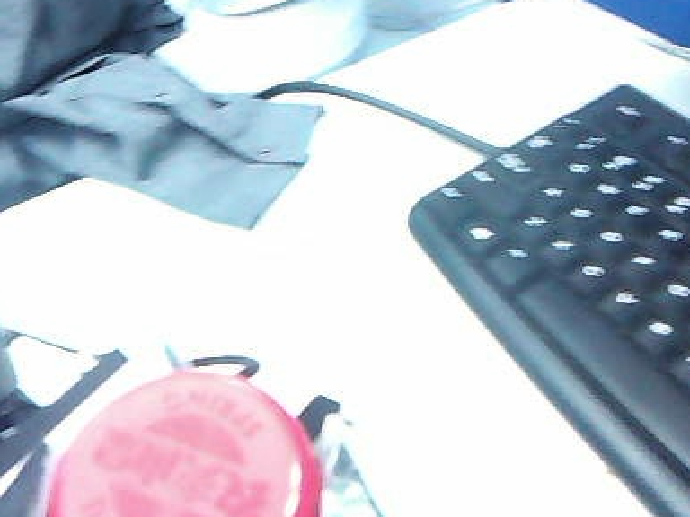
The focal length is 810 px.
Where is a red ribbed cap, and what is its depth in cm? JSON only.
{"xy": [191, 478], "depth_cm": 8.2}
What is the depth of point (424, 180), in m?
0.456
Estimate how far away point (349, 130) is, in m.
0.503
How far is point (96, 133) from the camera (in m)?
0.488
